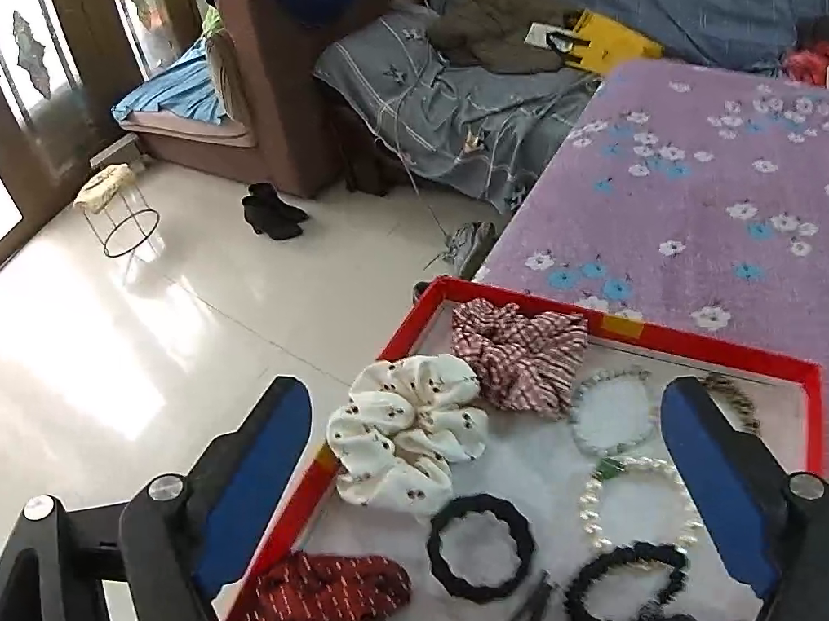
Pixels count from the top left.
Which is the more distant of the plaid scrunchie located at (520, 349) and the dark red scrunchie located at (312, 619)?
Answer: the plaid scrunchie
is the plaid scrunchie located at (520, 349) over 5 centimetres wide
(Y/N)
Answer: Y
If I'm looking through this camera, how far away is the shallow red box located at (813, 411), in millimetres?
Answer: 245 millimetres
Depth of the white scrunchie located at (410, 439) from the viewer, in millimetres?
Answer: 248 millimetres
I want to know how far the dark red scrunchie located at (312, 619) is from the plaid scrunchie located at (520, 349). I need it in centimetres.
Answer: 18.5 centimetres
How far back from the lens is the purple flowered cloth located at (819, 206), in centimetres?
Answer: 40.5 centimetres
